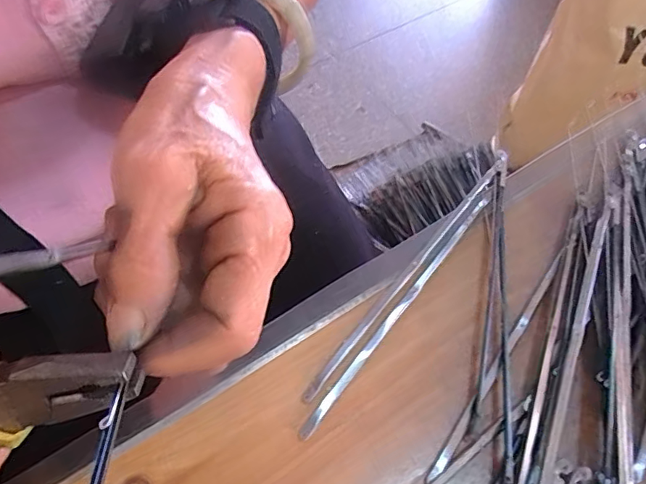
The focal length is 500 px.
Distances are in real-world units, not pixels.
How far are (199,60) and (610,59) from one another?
0.72m

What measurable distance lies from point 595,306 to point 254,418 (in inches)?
7.13

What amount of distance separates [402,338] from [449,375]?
28 mm

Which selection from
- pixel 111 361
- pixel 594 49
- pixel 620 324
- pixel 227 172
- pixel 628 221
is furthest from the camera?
pixel 594 49

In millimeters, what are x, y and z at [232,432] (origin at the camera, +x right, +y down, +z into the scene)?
(-42, 88, 230)

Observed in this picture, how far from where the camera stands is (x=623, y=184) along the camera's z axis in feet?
0.99

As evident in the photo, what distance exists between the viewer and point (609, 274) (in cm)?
27.1

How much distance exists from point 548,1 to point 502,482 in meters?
1.62

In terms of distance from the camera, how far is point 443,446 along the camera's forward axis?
230 millimetres

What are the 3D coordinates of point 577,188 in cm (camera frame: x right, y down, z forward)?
(15.3, -3.2, 30.6)

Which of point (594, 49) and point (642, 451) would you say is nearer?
point (642, 451)

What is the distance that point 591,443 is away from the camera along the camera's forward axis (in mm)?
240

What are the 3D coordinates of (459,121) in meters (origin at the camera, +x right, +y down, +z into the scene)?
(0.317, -0.281, 1.178)

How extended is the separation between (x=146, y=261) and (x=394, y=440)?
0.464ft

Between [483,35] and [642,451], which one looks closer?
[642,451]

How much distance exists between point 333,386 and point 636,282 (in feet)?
0.55

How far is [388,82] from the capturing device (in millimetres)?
1280

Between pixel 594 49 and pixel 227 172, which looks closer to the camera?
pixel 227 172

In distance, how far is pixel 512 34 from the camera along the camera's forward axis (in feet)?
4.66

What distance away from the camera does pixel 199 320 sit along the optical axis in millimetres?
164

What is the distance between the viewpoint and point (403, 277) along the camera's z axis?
10.57 inches

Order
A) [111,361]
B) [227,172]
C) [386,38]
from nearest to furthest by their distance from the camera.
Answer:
1. [111,361]
2. [227,172]
3. [386,38]

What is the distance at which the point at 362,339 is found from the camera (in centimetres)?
24.6
